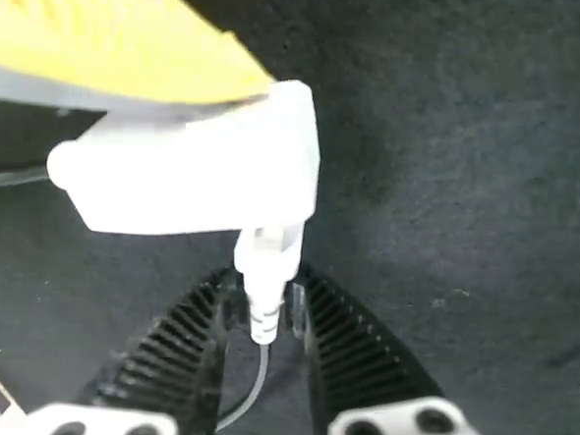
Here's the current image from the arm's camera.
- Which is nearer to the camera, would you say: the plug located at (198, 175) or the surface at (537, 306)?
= plug located at (198, 175)
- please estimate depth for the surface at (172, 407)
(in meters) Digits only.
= 0.082
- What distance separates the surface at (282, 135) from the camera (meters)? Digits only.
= 0.080
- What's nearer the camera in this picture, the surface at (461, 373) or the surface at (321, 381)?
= surface at (321, 381)
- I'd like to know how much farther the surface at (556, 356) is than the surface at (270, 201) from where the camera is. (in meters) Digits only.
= 0.062
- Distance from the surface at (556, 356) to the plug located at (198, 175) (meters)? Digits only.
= 0.133
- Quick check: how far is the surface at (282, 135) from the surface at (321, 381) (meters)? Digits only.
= 0.049
